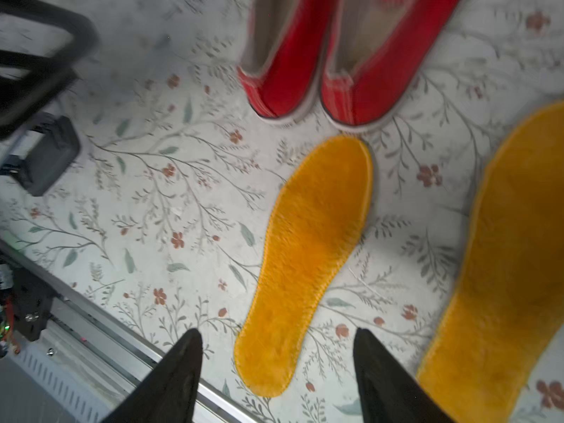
How far across, left or right, is the fuzzy yellow insole at [320, 210] from the jaws? (Unit: mm) -> 33 to the right
How much should the hand move in the plane at right angles to the fingers to point right at the shoe at [384, 32]? (Unit: mm) -> 67 to the right, 114 up
fingertips to the shoe at [384, 32], forward component along the approach axis only? (Unit: mm) Number only. -> 127
How far ahead of your fingertips is the fuzzy yellow insole at [320, 210], counting only the way the gripper faces? (Unit: mm) Number only. -> 124
